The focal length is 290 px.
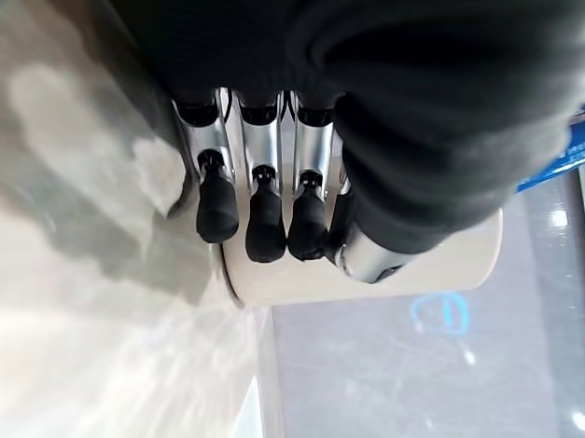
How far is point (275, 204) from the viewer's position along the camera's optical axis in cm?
14.2

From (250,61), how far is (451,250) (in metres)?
0.168

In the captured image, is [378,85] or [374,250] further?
[374,250]

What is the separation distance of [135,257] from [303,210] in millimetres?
69

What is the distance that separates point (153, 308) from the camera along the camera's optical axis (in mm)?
104

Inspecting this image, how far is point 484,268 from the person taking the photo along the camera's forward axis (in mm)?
185

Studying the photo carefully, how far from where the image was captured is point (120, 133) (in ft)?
0.303

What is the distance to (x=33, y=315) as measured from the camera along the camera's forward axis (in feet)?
0.201

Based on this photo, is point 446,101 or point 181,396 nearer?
point 446,101

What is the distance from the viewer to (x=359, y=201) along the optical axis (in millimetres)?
76

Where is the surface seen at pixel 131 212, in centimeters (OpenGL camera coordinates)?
(-5.1, 0.2, -9.6)

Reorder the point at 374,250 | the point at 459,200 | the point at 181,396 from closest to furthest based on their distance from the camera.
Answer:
the point at 459,200, the point at 374,250, the point at 181,396

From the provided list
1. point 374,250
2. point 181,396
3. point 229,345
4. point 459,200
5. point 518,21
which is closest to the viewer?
point 518,21

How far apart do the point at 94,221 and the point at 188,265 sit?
0.055 m

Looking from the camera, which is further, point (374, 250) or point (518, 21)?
point (374, 250)

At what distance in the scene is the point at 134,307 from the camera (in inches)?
3.70

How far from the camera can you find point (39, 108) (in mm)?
66

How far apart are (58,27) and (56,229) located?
0.048 meters

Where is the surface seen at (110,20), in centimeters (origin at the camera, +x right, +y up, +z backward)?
(-5.3, 5.8, -9.1)

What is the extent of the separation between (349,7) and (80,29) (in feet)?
0.240

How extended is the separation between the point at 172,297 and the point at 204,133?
68 millimetres

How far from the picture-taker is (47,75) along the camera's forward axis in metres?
0.069

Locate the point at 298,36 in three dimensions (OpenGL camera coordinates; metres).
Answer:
(0.001, 0.032, -0.053)
